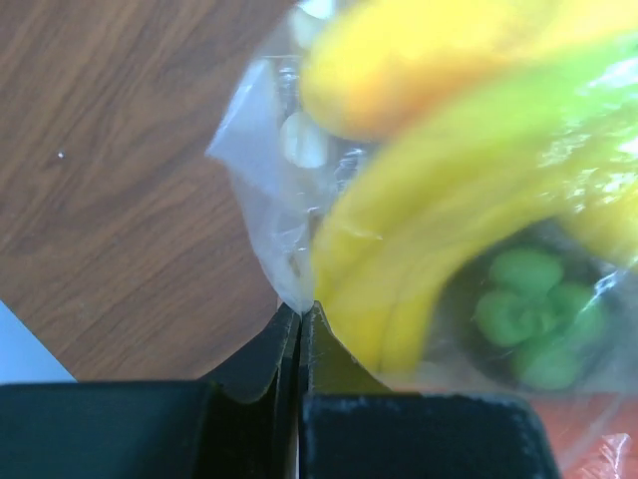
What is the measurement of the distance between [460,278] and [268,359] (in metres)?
0.104

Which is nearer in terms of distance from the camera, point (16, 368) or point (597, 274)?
point (597, 274)

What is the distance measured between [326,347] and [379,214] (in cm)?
7.4

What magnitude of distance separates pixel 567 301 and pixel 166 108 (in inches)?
8.11

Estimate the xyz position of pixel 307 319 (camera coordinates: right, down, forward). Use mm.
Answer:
(-6, 24, 122)

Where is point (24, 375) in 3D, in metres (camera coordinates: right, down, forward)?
(-0.200, 0.088, 0.255)

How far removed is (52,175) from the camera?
212 millimetres

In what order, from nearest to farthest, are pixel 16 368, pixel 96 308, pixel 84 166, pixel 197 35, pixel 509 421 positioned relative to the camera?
1. pixel 509 421
2. pixel 197 35
3. pixel 84 166
4. pixel 96 308
5. pixel 16 368

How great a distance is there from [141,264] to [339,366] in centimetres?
17.3

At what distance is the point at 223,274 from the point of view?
216 millimetres

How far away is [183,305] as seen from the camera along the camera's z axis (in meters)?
0.225

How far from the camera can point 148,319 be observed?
0.231m

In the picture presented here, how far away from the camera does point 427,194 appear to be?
0.154m

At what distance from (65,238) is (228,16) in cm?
15.3

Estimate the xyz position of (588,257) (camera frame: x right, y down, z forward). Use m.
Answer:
(0.108, 0.006, 0.158)

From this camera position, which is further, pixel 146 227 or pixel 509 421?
pixel 146 227

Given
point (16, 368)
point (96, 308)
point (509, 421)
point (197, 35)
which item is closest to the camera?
point (509, 421)

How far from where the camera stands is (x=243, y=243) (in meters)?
0.210

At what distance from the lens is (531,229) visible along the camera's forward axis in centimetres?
15.6

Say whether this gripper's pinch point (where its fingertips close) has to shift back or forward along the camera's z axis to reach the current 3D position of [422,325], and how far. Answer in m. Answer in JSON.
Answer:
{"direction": "forward", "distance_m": 0.020}

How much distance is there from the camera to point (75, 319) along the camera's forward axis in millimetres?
237

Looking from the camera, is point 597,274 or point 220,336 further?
point 220,336

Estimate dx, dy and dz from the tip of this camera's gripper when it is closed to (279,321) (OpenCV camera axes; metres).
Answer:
(-0.006, 0.000, -0.030)

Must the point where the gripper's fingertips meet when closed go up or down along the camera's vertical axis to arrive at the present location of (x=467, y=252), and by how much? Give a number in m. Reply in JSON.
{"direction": "up", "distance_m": 0.020}

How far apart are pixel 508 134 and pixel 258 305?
15.0cm

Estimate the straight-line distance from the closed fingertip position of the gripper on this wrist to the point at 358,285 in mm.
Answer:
25

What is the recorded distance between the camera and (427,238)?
158mm
